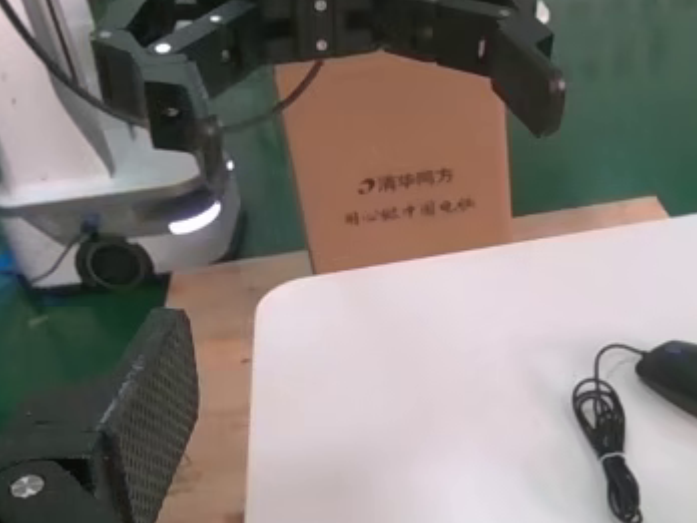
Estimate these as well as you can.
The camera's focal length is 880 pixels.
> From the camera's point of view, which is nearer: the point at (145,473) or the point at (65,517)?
Looks like the point at (65,517).
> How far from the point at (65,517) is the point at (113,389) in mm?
My estimate is 30mm.
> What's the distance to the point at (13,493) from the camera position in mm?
99mm.
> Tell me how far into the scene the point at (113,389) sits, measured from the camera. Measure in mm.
Depth: 123mm.
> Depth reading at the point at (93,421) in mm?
That's 115mm.
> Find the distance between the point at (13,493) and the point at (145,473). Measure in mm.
Straight line: 30mm.
